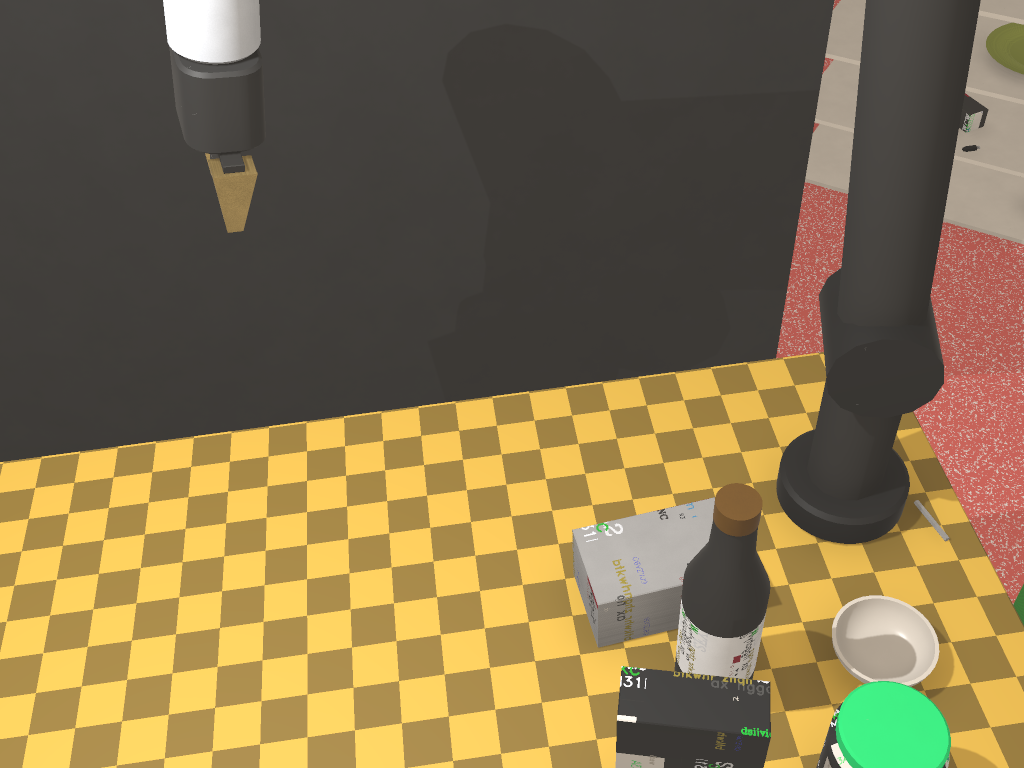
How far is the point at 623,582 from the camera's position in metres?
0.870

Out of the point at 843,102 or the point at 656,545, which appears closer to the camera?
the point at 656,545

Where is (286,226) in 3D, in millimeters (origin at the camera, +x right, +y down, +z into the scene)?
(-255, -178, 1263)

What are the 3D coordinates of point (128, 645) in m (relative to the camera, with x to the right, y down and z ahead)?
(-0.320, 0.218, 0.931)

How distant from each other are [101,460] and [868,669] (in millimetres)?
720

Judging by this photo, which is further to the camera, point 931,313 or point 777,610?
point 777,610

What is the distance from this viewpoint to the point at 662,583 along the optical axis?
2.847ft

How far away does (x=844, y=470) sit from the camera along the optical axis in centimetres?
92.4

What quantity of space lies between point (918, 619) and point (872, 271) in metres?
0.294

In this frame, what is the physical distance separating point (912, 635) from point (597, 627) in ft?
0.821

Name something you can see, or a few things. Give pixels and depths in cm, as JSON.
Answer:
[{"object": "bowl", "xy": [884, 641], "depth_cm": 89.0}]

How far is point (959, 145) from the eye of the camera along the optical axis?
2159mm

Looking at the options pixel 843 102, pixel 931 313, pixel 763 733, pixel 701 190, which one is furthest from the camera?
pixel 843 102

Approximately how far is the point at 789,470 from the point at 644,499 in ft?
0.427

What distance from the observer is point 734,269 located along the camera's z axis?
139.9cm

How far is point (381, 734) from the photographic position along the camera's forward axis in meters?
0.864

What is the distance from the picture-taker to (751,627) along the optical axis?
0.773 m

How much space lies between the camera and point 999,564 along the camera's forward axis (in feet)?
5.524
